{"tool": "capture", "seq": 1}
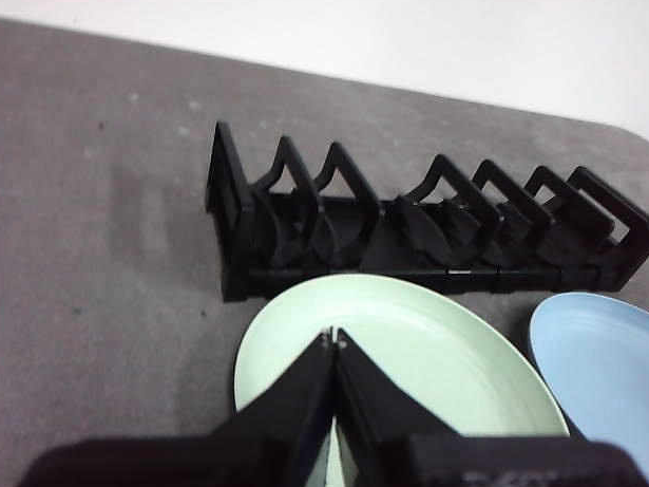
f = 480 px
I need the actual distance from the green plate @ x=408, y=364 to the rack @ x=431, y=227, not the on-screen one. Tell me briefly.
Estimated: 151 mm.
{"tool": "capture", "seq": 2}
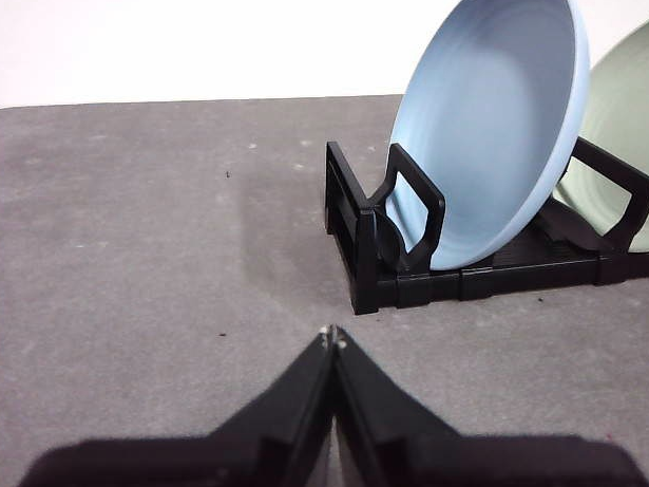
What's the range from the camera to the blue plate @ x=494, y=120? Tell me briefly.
Approximately 329 mm.
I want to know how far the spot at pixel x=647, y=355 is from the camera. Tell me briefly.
The spot at pixel x=647, y=355 sits about 288 mm away.
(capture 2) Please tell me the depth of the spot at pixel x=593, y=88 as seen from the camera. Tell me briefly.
426 mm.
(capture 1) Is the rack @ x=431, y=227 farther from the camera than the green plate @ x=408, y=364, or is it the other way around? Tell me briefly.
The rack, by depth.
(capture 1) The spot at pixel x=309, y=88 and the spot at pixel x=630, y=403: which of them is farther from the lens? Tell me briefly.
the spot at pixel x=309, y=88
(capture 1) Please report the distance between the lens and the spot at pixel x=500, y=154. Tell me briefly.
Roughly 693 mm.
